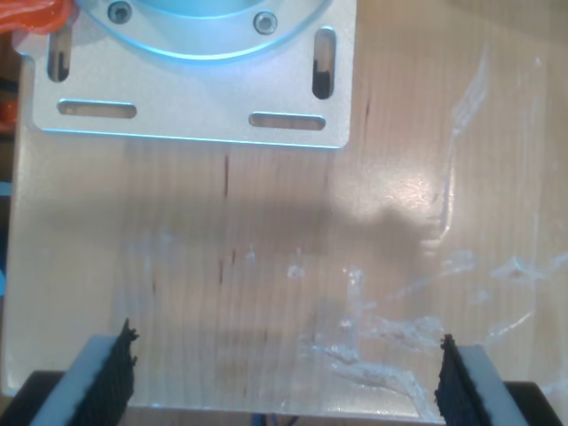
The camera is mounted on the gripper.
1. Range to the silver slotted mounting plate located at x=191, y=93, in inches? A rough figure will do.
8 in.
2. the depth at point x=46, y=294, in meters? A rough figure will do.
0.22 m.
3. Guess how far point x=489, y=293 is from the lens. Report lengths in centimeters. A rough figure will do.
23 cm.
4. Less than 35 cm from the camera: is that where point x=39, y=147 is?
Yes.
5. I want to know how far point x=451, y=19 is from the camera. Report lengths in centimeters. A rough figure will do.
23 cm.
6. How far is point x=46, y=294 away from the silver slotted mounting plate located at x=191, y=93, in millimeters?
98 mm.
